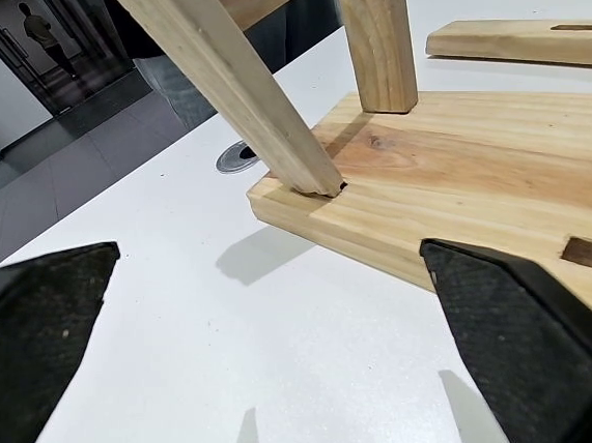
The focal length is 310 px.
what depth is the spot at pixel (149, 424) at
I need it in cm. 15.5 cm
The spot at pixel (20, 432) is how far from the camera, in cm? 5.7 cm
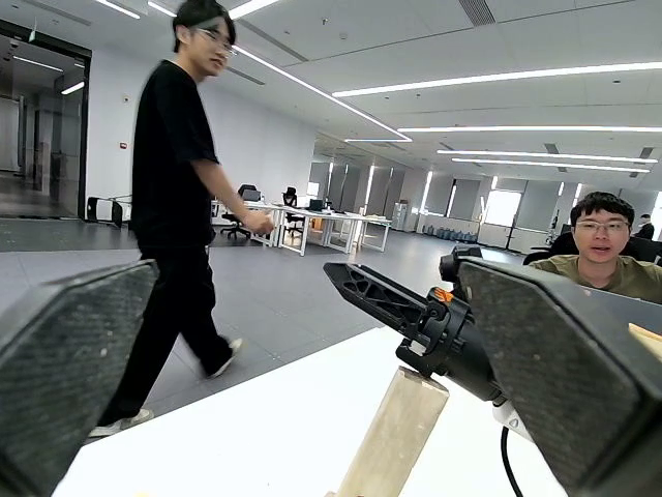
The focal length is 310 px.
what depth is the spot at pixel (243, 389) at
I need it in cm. 55.2 cm
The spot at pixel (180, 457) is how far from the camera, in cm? 40.1 cm
